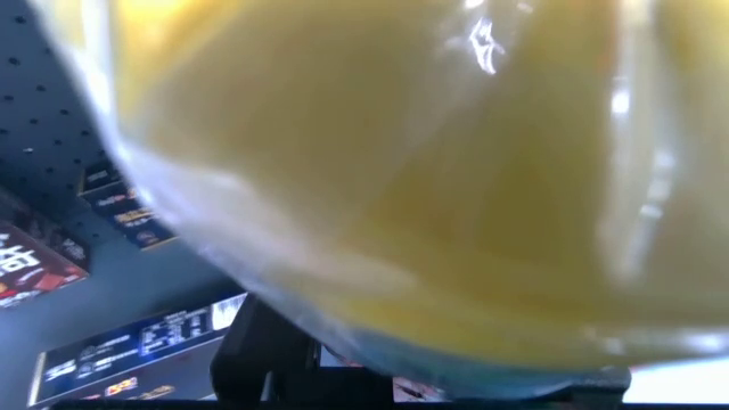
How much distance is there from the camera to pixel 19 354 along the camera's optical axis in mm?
361

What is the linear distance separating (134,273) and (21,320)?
110 millimetres

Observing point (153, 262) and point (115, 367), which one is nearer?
point (115, 367)

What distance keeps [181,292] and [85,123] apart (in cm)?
18.1

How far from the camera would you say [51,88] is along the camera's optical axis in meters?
0.300

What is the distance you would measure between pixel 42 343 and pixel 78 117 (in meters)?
0.222

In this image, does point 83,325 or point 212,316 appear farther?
point 83,325

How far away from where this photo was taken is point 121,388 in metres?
0.252

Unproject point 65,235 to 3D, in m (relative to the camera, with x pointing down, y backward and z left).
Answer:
(0.028, -0.391, 0.310)

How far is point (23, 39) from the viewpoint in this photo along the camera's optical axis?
0.886ft

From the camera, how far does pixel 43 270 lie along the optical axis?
14.68 inches

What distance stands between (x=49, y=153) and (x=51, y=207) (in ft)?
0.223

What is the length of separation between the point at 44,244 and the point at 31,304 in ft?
0.276

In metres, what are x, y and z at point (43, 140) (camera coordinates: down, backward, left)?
(-0.059, -0.328, 0.278)

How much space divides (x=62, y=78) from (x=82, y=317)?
23.2cm

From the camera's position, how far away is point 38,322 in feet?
1.241

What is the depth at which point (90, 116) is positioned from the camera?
330 millimetres

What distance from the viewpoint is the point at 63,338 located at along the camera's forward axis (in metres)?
0.368

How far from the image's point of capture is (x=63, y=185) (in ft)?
1.195

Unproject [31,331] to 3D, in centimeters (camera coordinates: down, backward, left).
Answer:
(12.2, -37.3, 32.9)
